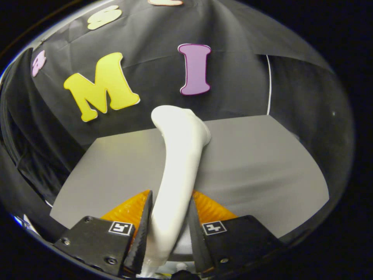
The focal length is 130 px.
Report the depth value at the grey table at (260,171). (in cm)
Maybe 14.2 cm.

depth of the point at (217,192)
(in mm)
Close to 131 mm.

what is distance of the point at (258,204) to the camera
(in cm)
Approximately 10.3 cm.

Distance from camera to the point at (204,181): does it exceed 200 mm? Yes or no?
no

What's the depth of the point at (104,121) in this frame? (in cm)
Estimated at 54.8 cm.

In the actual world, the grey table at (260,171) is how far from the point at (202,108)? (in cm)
It's about 57.8 cm.

